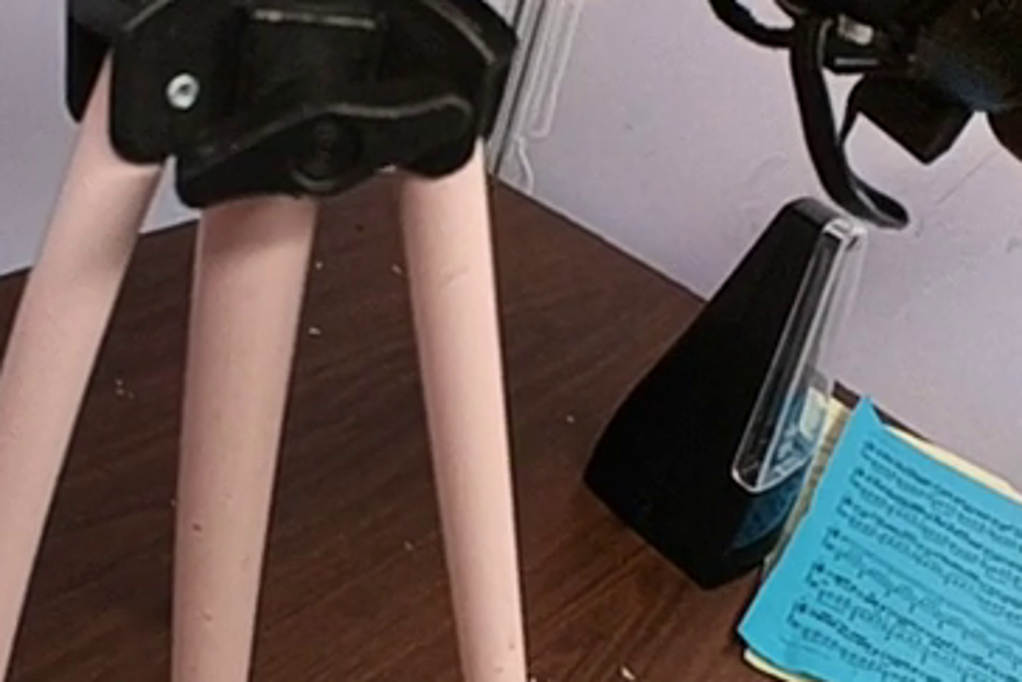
Operator: Is the black metronome to the left or right of the blue page in the image?
Robot: Left.
Operator: The blue page stays where it is. Does the black metronome need to move up or down in the image to get there?
Robot: Down.
